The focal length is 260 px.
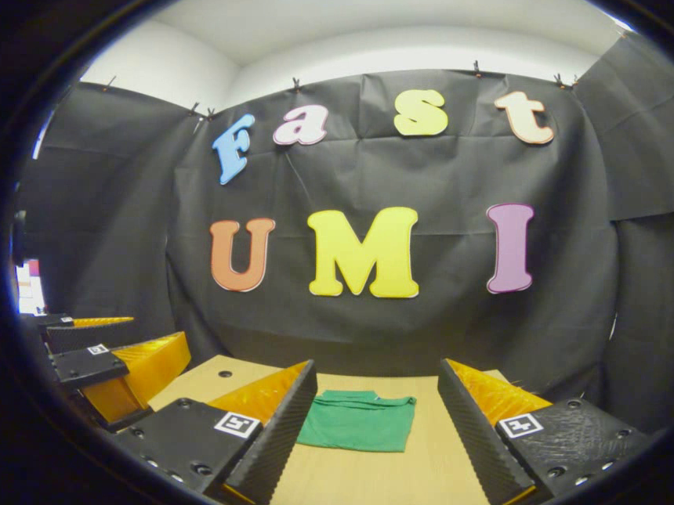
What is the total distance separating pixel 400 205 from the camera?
75.9cm

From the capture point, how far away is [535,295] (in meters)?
0.605

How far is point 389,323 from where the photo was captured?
0.721 meters

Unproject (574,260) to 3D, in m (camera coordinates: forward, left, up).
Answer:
(0.550, -0.773, -0.028)

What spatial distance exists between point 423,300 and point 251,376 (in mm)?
654

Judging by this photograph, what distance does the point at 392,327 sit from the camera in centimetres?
71.8

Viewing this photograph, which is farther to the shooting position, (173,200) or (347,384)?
(173,200)

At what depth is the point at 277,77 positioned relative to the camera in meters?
1.059

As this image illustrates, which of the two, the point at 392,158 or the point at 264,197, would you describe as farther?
the point at 264,197

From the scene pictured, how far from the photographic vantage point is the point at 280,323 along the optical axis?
2.675ft

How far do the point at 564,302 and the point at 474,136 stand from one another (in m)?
0.748

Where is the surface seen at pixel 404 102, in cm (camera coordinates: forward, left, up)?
(82.0, -24.0, 69.6)

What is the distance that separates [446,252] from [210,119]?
56.40 inches

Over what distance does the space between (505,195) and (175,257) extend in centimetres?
132.9

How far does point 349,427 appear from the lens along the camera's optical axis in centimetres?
47.0

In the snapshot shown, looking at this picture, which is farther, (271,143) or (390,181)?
(271,143)

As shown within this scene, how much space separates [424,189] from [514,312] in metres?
0.546

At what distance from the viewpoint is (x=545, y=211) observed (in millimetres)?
609

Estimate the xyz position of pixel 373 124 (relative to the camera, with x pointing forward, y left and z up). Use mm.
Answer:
(827, -117, 547)

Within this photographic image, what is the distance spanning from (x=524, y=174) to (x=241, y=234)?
3.440 ft

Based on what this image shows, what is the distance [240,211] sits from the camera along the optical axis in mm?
914
